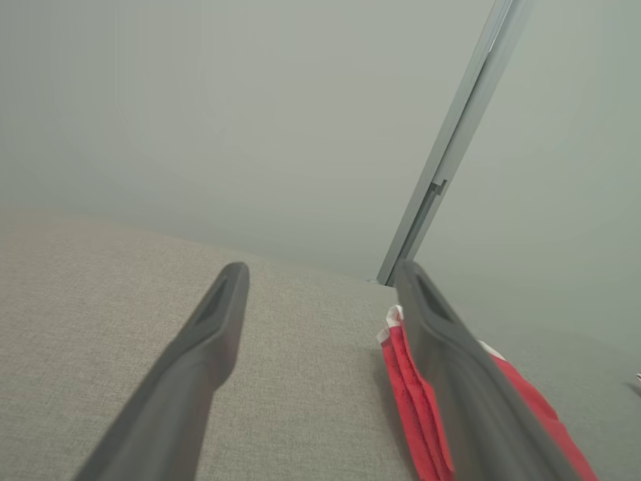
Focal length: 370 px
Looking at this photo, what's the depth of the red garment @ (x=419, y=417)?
roughly 255 mm
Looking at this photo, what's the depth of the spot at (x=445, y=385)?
roughly 72 mm
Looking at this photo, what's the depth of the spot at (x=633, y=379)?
roughly 501 mm
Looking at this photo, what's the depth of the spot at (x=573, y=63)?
roughly 712 mm
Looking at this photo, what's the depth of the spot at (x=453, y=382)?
roughly 69 mm
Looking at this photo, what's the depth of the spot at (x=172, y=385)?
roughly 66 mm
